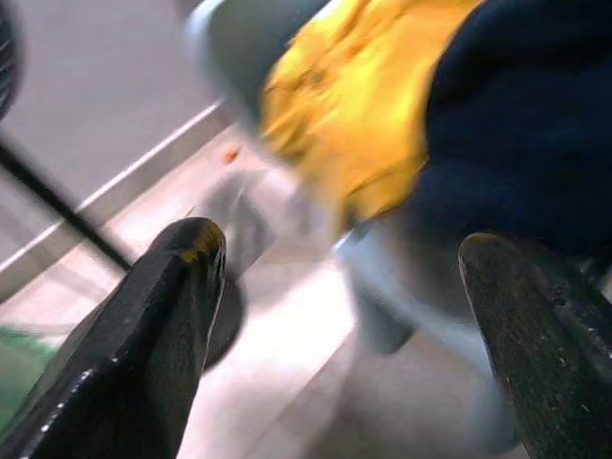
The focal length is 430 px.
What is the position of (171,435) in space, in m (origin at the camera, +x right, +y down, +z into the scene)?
(-0.022, 0.034, 0.071)

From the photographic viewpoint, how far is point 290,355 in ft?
2.667

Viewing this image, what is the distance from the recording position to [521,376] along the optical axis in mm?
76

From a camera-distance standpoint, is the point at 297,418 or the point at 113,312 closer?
the point at 113,312

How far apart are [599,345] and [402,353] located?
72.8 cm

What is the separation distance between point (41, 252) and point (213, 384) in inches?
23.03

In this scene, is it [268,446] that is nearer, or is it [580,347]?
[580,347]

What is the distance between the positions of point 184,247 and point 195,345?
0.061ft

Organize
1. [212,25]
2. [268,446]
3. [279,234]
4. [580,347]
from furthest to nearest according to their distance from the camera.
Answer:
[279,234]
[268,446]
[212,25]
[580,347]

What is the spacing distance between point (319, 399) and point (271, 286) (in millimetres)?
252

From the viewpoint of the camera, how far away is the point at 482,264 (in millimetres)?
91

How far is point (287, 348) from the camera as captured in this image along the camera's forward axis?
82.3 centimetres

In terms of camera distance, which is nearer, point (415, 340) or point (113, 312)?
point (113, 312)

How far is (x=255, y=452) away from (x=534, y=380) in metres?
0.770

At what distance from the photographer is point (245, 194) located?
1.058 m

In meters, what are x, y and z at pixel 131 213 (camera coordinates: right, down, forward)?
(-0.470, -0.044, 1.155)

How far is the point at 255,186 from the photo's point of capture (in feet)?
3.493

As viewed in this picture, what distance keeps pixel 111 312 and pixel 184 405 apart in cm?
2.5

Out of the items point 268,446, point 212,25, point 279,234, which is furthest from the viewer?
point 279,234

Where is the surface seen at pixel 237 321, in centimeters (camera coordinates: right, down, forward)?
(-13.9, 18.6, 87.0)

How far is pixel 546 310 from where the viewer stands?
0.068 m

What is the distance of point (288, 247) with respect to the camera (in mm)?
938

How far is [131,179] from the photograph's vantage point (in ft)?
3.701
